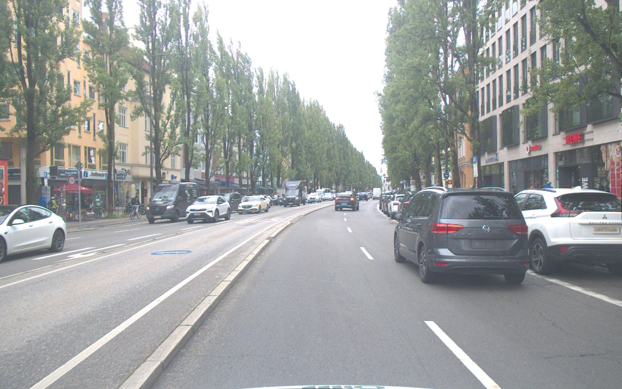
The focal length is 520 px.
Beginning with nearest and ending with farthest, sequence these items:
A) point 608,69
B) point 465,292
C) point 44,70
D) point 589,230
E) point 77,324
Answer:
point 77,324
point 465,292
point 589,230
point 608,69
point 44,70

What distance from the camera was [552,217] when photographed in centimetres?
1011

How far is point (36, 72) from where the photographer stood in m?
32.4

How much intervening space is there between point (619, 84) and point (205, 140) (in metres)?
68.2

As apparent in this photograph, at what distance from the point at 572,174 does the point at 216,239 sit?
1094 inches

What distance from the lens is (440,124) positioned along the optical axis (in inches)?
1625

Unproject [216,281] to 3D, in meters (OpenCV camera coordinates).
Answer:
(-1.63, 1.41, 8.58)

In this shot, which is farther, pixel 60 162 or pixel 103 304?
pixel 60 162

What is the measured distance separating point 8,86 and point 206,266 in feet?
78.5

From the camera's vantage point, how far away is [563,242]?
9742mm

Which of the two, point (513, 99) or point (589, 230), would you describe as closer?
point (589, 230)

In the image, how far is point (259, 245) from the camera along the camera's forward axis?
14.4m

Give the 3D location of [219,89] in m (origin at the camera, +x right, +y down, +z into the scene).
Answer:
(-11.91, -11.98, 64.59)

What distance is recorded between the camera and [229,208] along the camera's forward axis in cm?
3505

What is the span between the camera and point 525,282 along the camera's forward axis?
8.74m

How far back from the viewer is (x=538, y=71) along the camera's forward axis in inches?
723

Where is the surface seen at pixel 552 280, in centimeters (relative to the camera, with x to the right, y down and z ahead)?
(431, 154, 955)

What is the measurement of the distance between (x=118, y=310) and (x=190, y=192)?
32.0 metres

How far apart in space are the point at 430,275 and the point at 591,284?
2.95 meters

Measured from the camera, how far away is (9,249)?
44.7ft

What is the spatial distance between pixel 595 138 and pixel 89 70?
37.9m

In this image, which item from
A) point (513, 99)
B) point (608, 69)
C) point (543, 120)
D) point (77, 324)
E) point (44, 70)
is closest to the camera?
point (77, 324)
